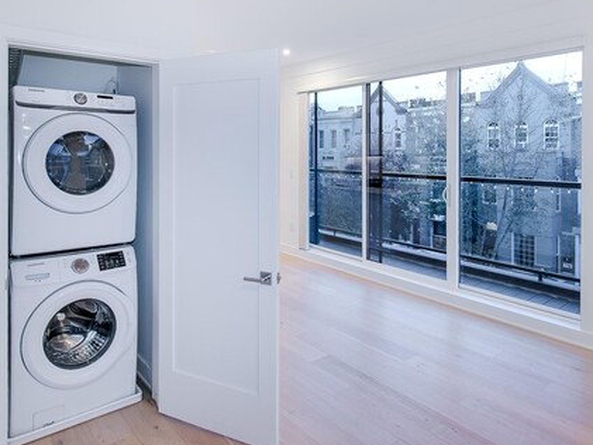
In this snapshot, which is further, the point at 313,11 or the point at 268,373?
the point at 313,11

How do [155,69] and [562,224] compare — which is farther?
[562,224]

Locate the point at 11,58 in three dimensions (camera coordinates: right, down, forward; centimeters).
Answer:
(-170, -98, 269)

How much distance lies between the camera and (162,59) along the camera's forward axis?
8.29 feet

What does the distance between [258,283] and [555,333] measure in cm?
288

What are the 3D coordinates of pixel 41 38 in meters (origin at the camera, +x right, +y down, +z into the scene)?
(-1.21, -0.87, 2.14)

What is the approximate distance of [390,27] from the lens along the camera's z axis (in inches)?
174

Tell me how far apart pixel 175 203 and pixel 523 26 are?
128 inches

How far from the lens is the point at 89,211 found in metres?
2.49

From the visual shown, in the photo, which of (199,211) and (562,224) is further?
(562,224)

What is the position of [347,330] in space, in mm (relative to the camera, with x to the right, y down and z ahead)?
(434, 924, 3968)

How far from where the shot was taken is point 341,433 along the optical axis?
8.16 feet

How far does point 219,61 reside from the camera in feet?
7.59

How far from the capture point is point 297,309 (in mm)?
4515

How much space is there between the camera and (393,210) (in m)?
5.52

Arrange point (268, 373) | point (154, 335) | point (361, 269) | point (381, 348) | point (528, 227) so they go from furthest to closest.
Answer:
point (361, 269) → point (528, 227) → point (381, 348) → point (154, 335) → point (268, 373)

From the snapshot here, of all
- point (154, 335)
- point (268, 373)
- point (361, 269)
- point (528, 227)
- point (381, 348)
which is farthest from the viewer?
point (361, 269)

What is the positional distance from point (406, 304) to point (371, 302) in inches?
13.9

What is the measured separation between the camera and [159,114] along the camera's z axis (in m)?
2.52

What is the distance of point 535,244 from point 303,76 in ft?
12.1

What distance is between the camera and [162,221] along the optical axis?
2554mm

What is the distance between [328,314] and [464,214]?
173cm

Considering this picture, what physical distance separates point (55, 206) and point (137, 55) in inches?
36.0
